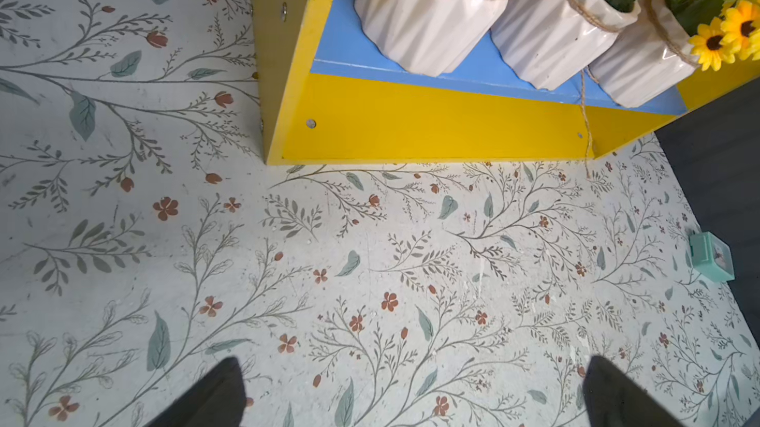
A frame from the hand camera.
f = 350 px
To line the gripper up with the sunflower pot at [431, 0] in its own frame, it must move 3.2 inches up.
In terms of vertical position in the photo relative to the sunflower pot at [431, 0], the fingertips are further down.
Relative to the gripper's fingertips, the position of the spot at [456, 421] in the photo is lower.
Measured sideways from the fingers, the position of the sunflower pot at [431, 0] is 0.4 inches right.
